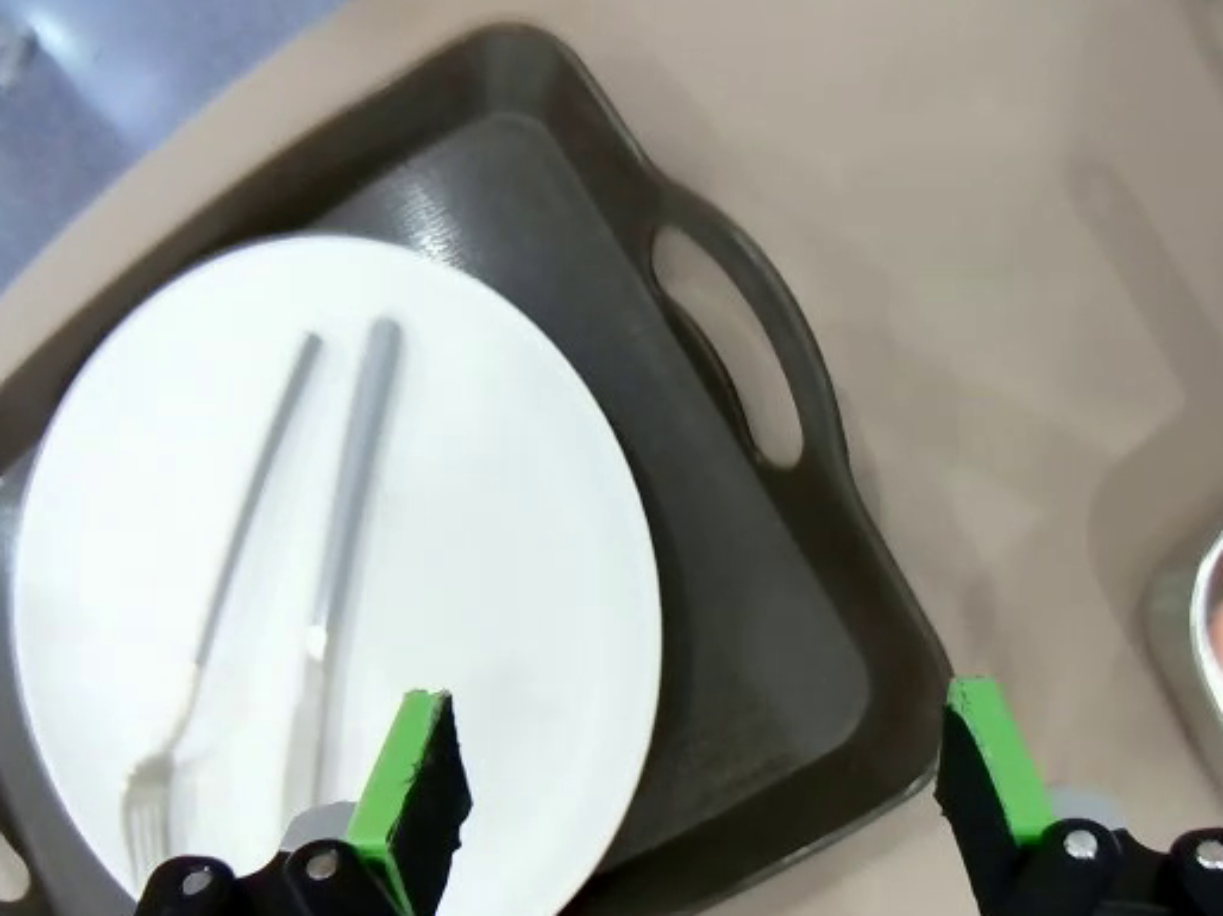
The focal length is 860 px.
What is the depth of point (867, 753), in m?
0.250
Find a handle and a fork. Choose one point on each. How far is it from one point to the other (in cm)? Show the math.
Handle: pixel (693, 215), depth ≈ 25.1 cm
Fork: pixel (148, 788), depth ≈ 25.8 cm
Offset in the image plane ≈ 27.8 cm
Depth offset = 25.8 - 25.1 = 0.7 cm
Straight-line distance = sqrt(offset in the image plane^2 + depth offset^2) = sqrt(27.8^2 + 0.7^2) = 27.8 cm
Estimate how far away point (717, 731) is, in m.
0.262
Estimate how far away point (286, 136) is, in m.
0.301
